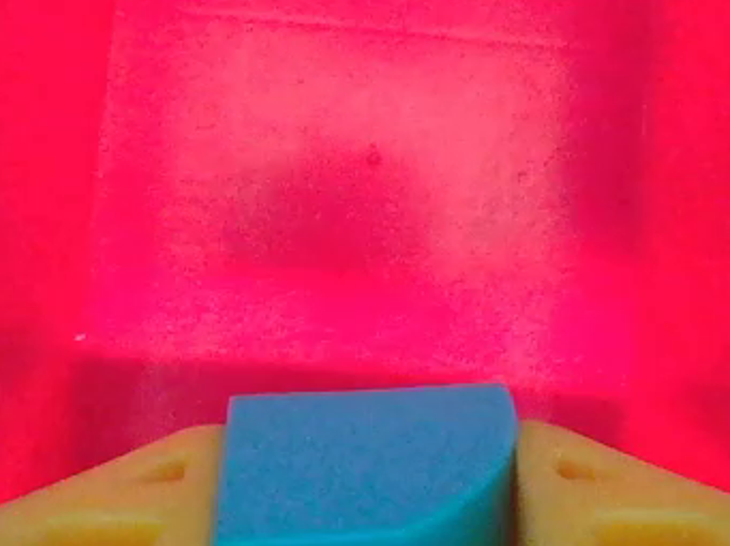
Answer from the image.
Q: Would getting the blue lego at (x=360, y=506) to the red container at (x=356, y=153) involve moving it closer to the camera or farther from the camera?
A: Farther.
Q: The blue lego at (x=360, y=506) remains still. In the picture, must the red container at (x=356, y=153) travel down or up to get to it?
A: Down.
